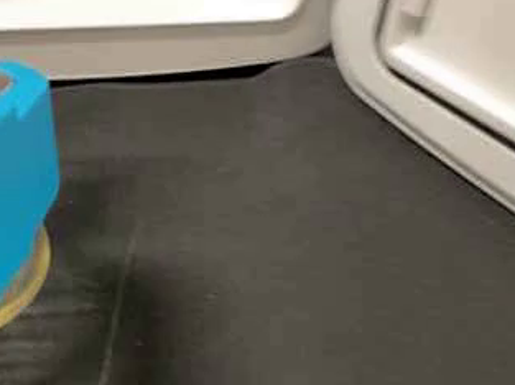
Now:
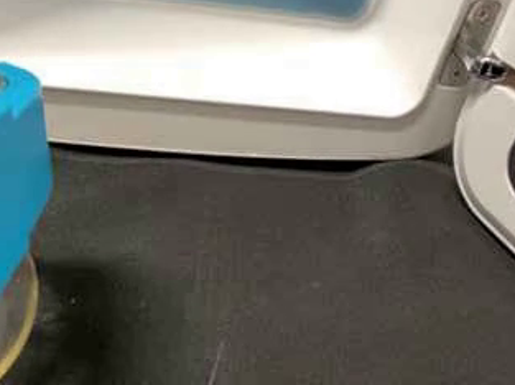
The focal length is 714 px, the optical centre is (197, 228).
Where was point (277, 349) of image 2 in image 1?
[184, 221]
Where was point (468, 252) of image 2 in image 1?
[353, 126]
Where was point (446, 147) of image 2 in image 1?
[334, 41]
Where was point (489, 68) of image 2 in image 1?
out of view
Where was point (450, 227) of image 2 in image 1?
[338, 109]
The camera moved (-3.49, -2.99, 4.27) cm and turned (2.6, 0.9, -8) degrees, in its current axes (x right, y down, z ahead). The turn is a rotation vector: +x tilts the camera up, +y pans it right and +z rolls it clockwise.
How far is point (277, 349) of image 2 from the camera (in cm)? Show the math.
Match in image 1: (184, 221)
Lens distortion: small
Corrected for the turn = (184, 221) rotated by (-2.6, -0.9, 8) degrees = (172, 251)
Disparity in x = 172 - 277 = -105 px
Pixels from centre = 172 - 197 = -25 px
Depth = (focal length * move right - pixels from centre * move ahead) / disparity = (714 * (-3.49) - (-25) * 4.27) / (-105) = (-2491.86 - (-106.75)) / (-105) = -2385.11 / (-105) = 22.7 cm
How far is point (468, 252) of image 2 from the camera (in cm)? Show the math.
Match in image 1: (353, 126)
Lens distortion: small
Corrected for the turn = (353, 126) rotated by (-2.6, -0.9, 8) degrees = (351, 181)
Disparity in x = 351 - 468 = -117 px
Pixels from centre = 351 - 197 = 154 px
Depth = (focal length * move right - pixels from centre * move ahead) / disparity = (714 * (-3.49) - 154 * 4.27) / (-117) = (-2491.86 - 657.58) / (-117) = -3149.44 / (-117) = 26.9 cm
